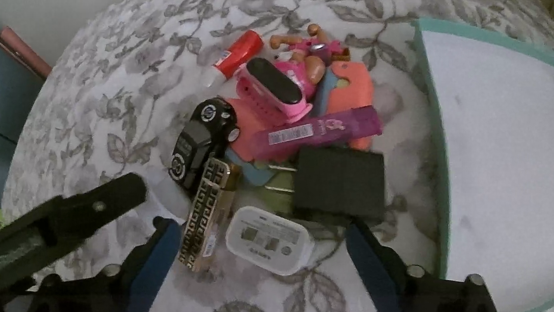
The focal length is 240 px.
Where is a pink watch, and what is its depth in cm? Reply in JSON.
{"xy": [276, 88], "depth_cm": 14.2}
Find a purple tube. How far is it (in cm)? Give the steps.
Location: (319, 130)
Endpoints: (251, 148), (379, 118)
Span in pixels = √((379 − 251)² + (148 − 118)²) = 131 px
True span ≈ 8.2 cm
Distance = focal length × true span ÷ span in pixels = 240 × 8.2 ÷ 131 = 15.0 cm
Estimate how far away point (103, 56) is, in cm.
35.4
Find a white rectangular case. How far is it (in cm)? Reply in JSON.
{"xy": [270, 241], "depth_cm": 11.3}
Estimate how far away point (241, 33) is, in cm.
23.8
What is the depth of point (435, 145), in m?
0.139
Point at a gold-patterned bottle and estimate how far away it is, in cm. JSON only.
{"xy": [204, 216], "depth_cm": 14.8}
